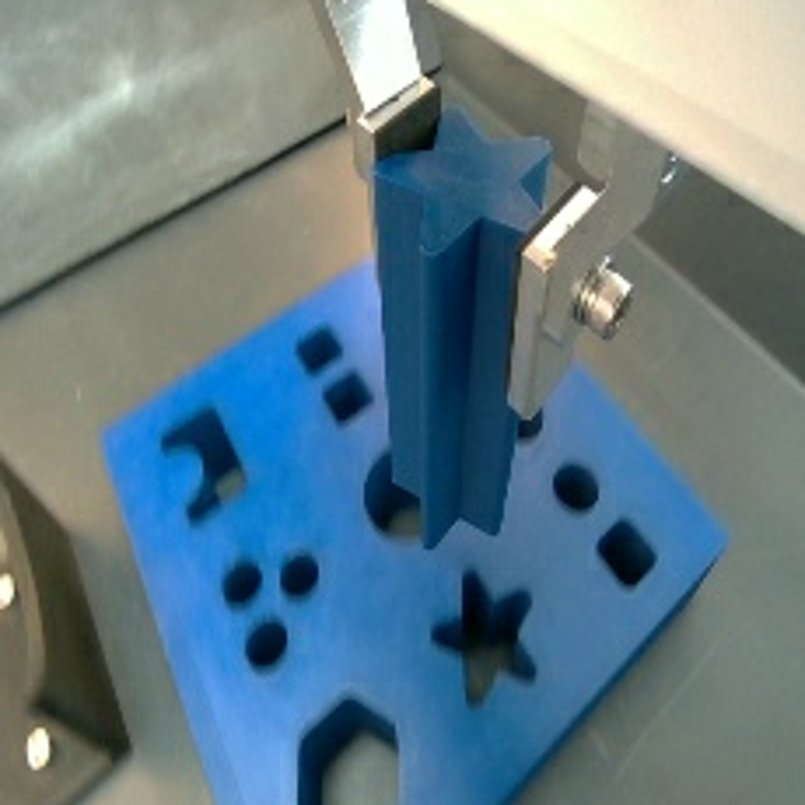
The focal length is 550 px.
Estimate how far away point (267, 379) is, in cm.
30.0
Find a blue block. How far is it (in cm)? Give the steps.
Location: (260, 502)
Opposite edges: (197, 376), (538, 765)
Span in pixels = √((538 − 197)² + (765 − 376)²) = 517 px
Physical span ≈ 22.8 cm
Depth = focal length × physical span ÷ span in pixels = 550 × 22.8 ÷ 517 = 24.3 cm
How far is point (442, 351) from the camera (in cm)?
13.2
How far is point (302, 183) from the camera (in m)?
0.457
